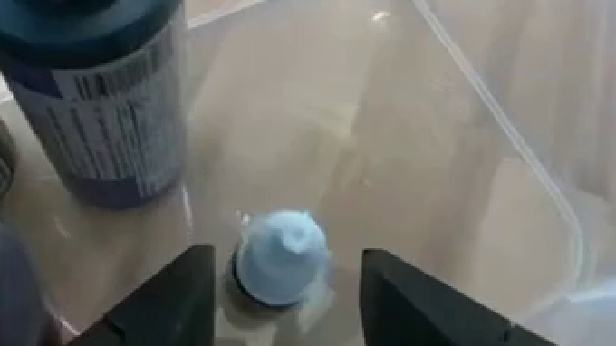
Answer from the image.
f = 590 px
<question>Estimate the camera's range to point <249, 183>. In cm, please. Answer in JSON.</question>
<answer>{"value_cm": 16.5}</answer>
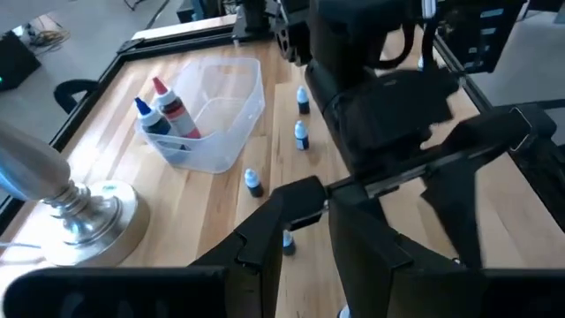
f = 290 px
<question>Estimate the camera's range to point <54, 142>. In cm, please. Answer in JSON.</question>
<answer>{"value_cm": 53.9}</answer>
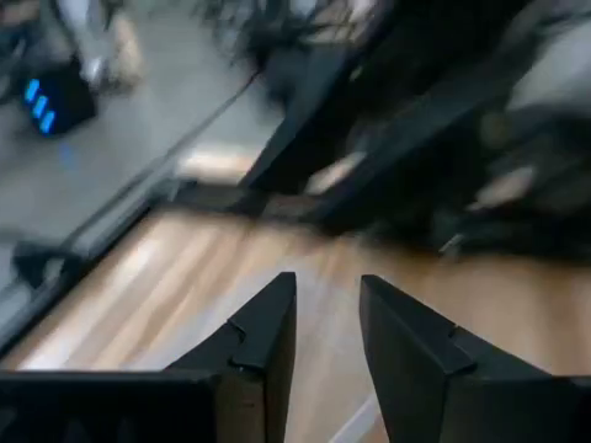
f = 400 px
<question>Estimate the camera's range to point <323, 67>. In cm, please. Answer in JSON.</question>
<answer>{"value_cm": 17.2}</answer>
